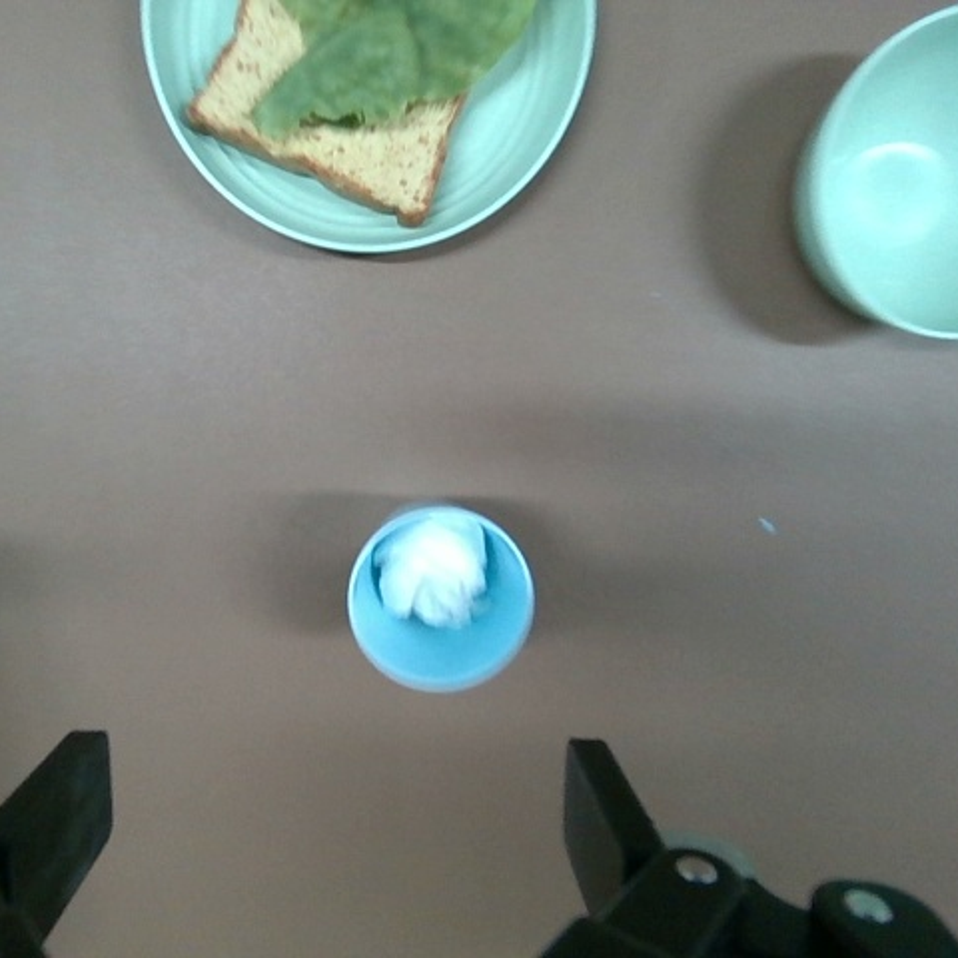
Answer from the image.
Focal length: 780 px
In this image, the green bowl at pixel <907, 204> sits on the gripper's right.
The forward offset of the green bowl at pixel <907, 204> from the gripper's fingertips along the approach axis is 216 mm.
